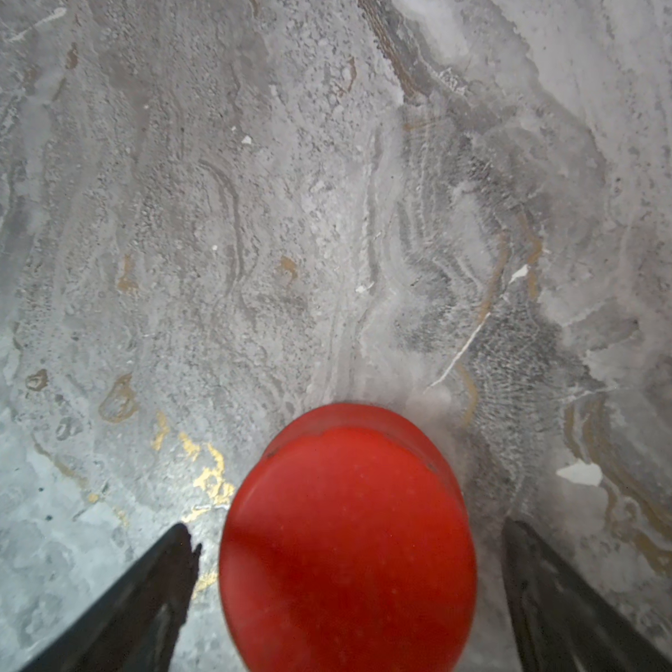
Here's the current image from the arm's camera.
Prompt: Q: how far are the fingertips from the red lid at (347, 541)? Use centimeters. Roughly is fine. Reply in plain English.
Response: The Euclidean distance from the gripper fingertips to the red lid at (347, 541) is 1 centimetre.

